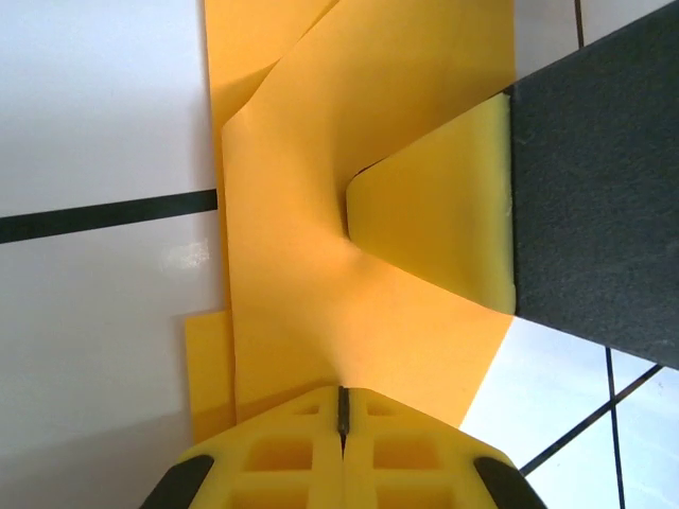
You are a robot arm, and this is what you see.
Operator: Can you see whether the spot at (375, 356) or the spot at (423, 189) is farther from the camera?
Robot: the spot at (375, 356)
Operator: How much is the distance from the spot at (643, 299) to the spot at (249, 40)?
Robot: 8.0cm
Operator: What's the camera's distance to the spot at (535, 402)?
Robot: 13.7cm
